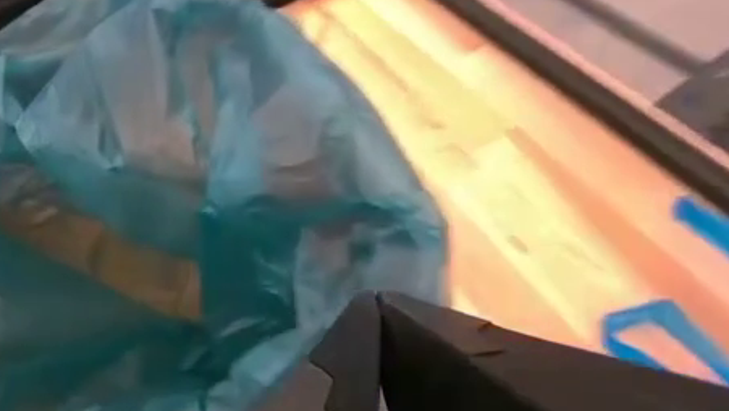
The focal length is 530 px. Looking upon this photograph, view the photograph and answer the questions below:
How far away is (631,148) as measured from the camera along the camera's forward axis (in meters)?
0.434

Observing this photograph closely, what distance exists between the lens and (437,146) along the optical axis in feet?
1.521

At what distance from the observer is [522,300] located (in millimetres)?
371

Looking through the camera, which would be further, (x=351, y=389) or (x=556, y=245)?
(x=556, y=245)

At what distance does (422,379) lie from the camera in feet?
0.228

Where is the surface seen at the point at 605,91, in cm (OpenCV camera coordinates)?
(19.9, -9.4, 45.3)

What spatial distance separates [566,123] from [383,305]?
408 millimetres

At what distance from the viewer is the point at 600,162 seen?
430mm

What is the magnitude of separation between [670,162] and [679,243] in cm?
6.8

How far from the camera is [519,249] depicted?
1.294 ft

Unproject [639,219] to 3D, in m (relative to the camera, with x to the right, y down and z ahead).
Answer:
(0.200, 0.010, 0.397)

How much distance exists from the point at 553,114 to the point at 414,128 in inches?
4.66

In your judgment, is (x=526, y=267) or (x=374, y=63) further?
(x=374, y=63)

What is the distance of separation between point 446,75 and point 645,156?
0.186m

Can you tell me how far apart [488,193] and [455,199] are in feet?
0.089

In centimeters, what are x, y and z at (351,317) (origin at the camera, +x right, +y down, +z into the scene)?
(-0.2, 2.0, 9.1)

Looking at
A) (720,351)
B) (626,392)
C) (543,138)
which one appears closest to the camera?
(626,392)

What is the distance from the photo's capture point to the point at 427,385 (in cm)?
6.8

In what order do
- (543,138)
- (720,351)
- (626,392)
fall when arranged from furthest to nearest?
1. (543,138)
2. (720,351)
3. (626,392)

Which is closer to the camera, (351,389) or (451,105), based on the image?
(351,389)

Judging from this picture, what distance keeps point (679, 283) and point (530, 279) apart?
9.4 cm

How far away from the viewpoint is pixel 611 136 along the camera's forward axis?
0.443 meters

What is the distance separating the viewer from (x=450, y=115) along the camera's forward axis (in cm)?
48.1
